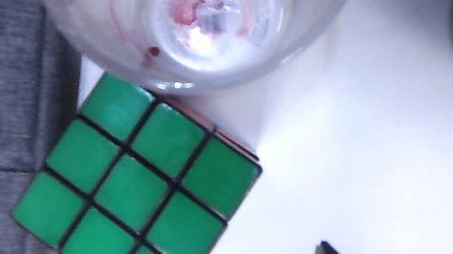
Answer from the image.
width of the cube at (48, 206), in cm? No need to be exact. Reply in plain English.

About 2 centimeters.

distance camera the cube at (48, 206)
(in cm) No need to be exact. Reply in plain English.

It's roughly 17 centimeters from the lens.

